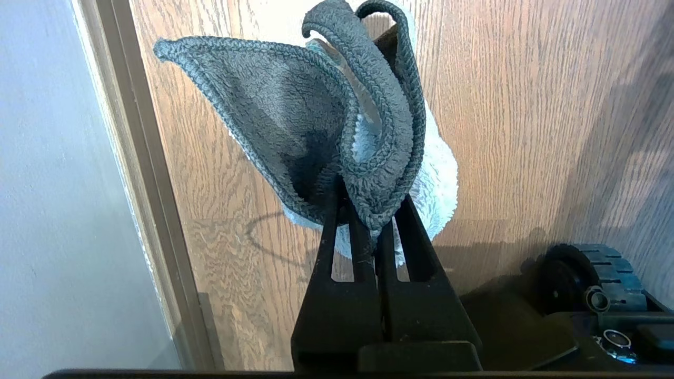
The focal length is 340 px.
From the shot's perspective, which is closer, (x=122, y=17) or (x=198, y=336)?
(x=122, y=17)

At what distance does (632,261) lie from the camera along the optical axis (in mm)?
542

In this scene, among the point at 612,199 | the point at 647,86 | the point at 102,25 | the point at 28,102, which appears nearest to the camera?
the point at 28,102

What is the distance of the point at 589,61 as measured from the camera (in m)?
0.421

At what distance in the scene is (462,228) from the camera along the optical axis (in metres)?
0.525

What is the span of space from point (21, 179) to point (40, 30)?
13.3 centimetres

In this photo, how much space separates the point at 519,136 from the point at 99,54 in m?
0.514

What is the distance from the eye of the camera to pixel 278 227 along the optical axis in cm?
52.8

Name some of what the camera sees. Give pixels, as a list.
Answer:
- bunched cloth (295,115)

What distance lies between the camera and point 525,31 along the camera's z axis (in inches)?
16.07

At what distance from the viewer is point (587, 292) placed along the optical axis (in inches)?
14.80

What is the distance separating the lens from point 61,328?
33.2 cm

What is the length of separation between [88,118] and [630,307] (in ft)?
2.151

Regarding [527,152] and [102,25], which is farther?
[527,152]

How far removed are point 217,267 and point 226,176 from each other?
0.539 ft

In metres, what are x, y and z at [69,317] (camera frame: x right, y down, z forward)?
(-0.269, 0.123, 0.342)

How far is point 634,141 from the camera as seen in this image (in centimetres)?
46.2

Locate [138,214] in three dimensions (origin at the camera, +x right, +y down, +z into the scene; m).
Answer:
(-0.254, 0.024, 0.437)
